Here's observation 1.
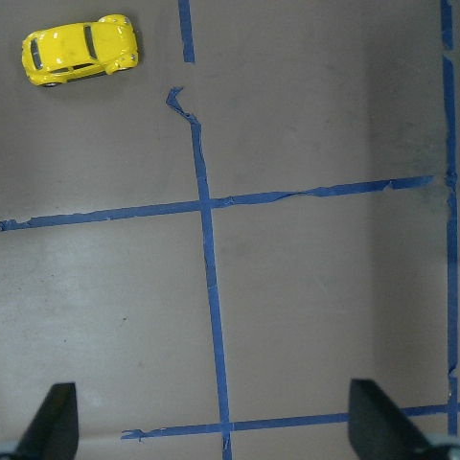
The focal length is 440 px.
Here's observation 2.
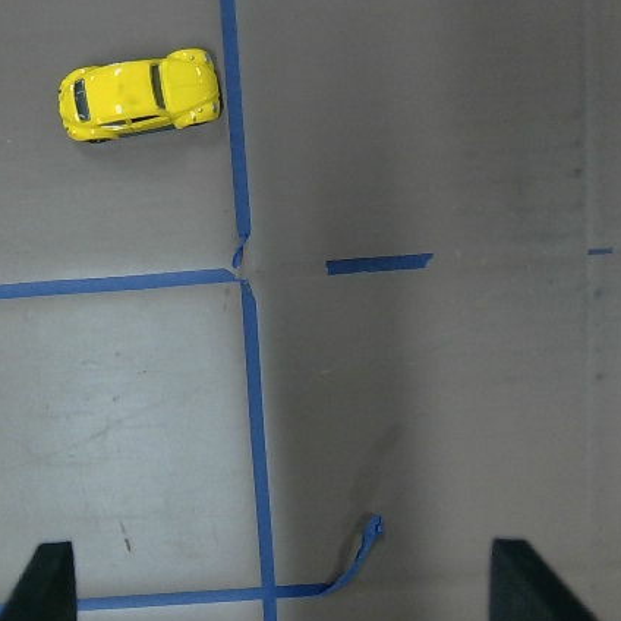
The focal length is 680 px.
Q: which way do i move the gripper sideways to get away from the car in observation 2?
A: right
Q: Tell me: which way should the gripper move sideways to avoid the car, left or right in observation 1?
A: right
